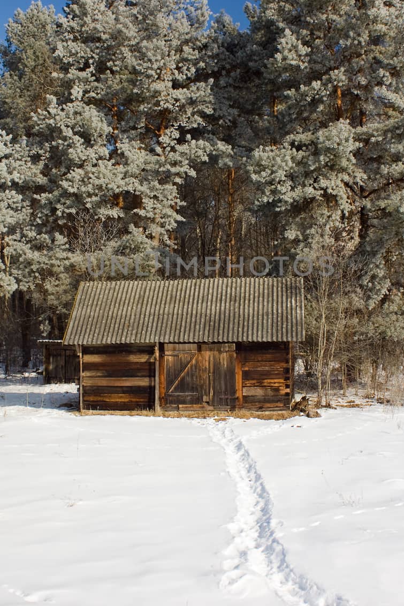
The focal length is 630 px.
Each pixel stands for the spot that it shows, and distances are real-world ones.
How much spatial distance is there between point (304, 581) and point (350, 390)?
19.3 metres

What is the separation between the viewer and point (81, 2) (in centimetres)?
3006

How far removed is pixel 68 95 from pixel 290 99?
11459 millimetres

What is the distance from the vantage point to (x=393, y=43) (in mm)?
23878

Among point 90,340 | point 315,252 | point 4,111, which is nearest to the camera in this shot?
point 90,340

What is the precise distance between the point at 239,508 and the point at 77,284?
19.5 meters

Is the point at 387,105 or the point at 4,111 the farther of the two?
the point at 4,111

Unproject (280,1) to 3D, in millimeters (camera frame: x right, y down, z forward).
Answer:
(3397, -12990, 26339)

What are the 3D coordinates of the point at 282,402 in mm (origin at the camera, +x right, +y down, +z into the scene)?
(2531, 3096, 19867)

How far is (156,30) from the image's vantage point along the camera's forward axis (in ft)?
94.8

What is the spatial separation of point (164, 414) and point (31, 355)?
1795 centimetres

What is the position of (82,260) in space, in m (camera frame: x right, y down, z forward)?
(-5.13, -1.81, 26.98)

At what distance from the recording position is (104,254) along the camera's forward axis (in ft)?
88.5

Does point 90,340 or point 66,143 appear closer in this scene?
point 90,340

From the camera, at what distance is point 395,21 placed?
23.6m

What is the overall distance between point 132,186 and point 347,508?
816 inches

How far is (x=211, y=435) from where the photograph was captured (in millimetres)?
16672

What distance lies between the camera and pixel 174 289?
2121 cm

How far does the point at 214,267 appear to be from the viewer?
107 feet

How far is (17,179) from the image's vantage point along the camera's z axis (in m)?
25.7

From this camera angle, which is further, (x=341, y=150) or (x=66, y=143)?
(x=66, y=143)

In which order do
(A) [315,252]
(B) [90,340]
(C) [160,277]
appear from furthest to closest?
(C) [160,277] → (A) [315,252] → (B) [90,340]

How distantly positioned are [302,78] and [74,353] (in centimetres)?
1531
